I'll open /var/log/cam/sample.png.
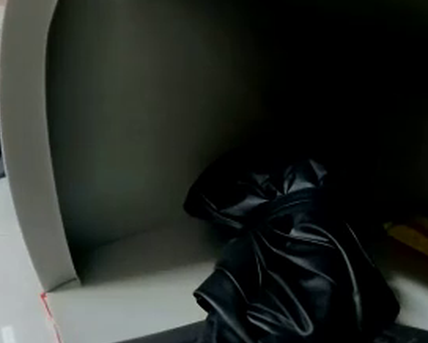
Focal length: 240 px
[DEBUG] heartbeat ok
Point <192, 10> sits 5.4 inches from the camera.
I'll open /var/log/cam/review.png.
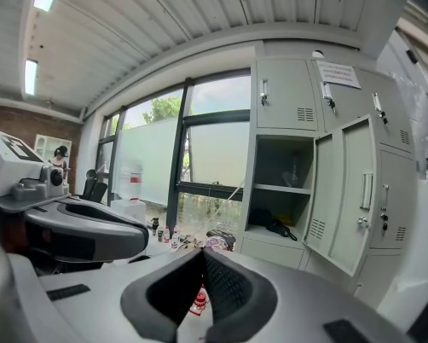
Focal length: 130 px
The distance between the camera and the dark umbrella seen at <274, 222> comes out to 20.8 inches.
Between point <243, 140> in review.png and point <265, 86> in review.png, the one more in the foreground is point <265, 86> in review.png.
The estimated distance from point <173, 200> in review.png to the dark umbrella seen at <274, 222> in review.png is 48.2 inches.
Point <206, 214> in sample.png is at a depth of 5.5 inches.
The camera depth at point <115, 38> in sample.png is 5.0 inches.
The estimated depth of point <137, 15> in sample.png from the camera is 4.9 inches.
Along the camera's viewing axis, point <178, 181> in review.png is 59.7 inches out.
